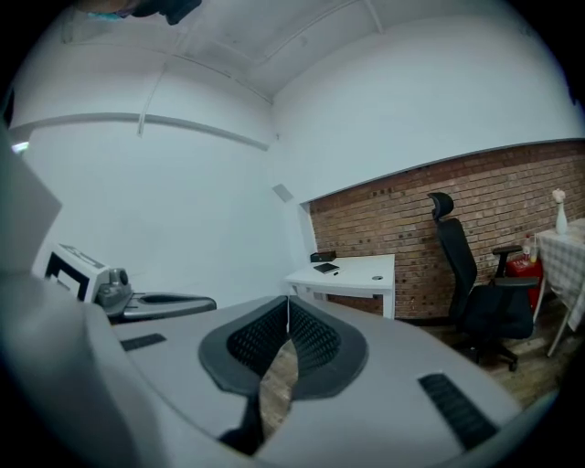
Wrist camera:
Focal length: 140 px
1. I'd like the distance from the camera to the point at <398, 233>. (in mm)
about 1019 millimetres
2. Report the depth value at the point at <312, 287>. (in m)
about 0.986 metres
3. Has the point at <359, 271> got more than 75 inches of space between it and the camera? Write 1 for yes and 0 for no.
0
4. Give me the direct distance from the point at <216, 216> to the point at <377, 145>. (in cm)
about 139.6 centimetres
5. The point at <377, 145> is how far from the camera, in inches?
about 35.8 inches
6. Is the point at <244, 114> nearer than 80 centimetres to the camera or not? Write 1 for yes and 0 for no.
0
